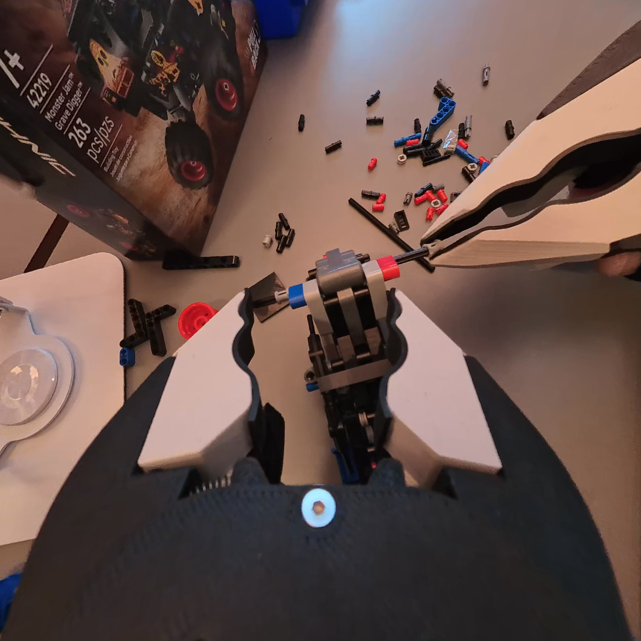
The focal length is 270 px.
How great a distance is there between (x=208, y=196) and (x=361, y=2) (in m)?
0.294

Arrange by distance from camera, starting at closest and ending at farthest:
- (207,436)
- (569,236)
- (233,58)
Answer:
(207,436) < (569,236) < (233,58)

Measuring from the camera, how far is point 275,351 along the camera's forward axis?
0.214 m

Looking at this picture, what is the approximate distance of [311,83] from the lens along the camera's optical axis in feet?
0.929

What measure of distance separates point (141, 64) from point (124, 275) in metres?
0.159

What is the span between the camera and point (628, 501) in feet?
0.523

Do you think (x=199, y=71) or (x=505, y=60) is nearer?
(x=199, y=71)

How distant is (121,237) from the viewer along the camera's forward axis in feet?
0.708

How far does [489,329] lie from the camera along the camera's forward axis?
19.6 cm

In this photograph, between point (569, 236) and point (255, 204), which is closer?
point (569, 236)

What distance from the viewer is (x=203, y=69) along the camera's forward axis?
21.1 cm

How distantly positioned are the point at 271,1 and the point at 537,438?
1.388 feet

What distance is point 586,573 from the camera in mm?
45

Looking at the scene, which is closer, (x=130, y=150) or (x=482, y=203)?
(x=482, y=203)

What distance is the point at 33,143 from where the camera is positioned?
13.1cm

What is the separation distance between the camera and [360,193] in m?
0.240

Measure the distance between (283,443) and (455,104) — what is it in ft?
1.051

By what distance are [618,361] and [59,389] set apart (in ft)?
1.352

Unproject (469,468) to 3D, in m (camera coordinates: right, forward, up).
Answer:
(0.033, 0.060, -0.033)

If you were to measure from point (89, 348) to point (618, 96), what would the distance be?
1.158 feet

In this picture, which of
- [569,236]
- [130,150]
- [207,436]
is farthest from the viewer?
[130,150]

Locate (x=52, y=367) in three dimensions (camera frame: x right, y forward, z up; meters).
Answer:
(-0.221, 0.224, -0.039)

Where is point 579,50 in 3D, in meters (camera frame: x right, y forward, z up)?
(0.237, 0.246, 0.246)
